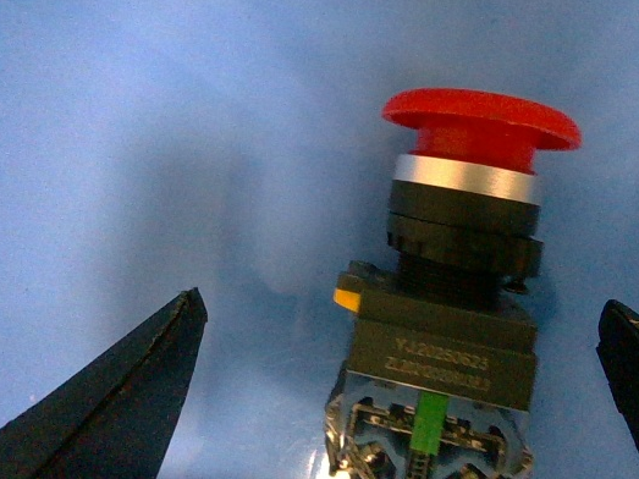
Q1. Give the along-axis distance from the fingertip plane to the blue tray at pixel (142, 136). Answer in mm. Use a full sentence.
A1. The axial distance from the jaws to the blue tray at pixel (142, 136) is 41 mm.

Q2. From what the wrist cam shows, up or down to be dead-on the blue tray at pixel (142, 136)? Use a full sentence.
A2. In the wrist camera frame, the gripper points at the blue tray at pixel (142, 136) by going up.

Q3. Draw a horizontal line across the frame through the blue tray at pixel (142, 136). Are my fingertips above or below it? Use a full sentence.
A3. In the frame, the fingertips are below the blue tray at pixel (142, 136).

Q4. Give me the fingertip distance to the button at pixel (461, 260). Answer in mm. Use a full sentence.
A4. The Euclidean distance from the gripper fingertips to the button at pixel (461, 260) is 23 mm.

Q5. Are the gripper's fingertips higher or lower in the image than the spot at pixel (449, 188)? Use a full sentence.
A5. In the image, the gripper's fingertips appear lower than the spot at pixel (449, 188).

